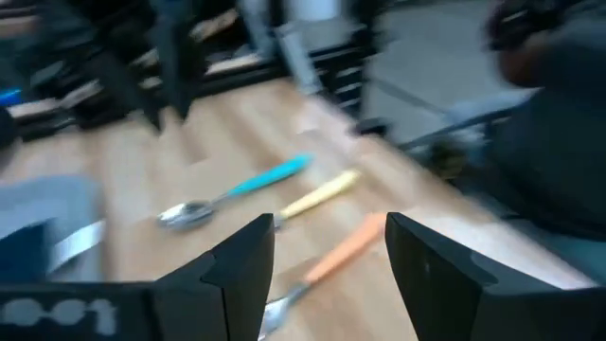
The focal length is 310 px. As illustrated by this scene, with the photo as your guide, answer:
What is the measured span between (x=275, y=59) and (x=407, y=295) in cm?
64.4

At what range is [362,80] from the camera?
78.2 centimetres

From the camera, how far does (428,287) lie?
0.254ft

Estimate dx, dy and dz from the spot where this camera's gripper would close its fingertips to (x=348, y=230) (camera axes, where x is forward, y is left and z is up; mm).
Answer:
(218, -37, -42)

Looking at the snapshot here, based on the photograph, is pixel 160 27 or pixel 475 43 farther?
pixel 475 43

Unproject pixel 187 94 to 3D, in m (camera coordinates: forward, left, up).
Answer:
(0.251, 0.097, 0.065)

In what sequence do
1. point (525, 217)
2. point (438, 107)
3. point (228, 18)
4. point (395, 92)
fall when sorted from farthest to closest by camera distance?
point (395, 92) → point (438, 107) → point (525, 217) → point (228, 18)

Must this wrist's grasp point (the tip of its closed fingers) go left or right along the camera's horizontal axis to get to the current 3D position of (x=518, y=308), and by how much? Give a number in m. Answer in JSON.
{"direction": "right", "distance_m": 0.025}

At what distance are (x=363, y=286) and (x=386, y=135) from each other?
265mm

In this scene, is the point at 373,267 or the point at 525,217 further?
the point at 525,217

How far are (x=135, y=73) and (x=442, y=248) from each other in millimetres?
278

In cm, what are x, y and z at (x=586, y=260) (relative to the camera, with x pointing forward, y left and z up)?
(28.5, -26.4, -8.2)

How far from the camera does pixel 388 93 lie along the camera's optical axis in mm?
2515

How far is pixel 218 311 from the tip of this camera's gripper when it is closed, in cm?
6.1

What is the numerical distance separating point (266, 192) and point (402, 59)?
10.252 ft

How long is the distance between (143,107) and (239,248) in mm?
209

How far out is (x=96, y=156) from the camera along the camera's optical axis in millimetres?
462

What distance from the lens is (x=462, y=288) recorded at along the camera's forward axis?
63 millimetres

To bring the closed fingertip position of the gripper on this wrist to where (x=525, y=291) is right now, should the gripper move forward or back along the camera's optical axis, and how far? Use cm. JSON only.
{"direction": "back", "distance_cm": 5.3}

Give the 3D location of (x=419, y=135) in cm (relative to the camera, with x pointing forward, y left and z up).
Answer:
(201.0, -75.5, 24.6)

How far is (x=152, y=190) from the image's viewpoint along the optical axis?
0.393 meters

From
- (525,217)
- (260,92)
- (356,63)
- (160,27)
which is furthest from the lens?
(356,63)

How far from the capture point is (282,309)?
26.1 cm

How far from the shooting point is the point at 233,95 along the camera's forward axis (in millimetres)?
618

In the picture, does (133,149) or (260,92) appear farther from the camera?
(260,92)

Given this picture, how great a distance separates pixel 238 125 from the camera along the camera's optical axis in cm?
51.8

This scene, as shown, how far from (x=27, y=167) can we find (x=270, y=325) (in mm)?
448
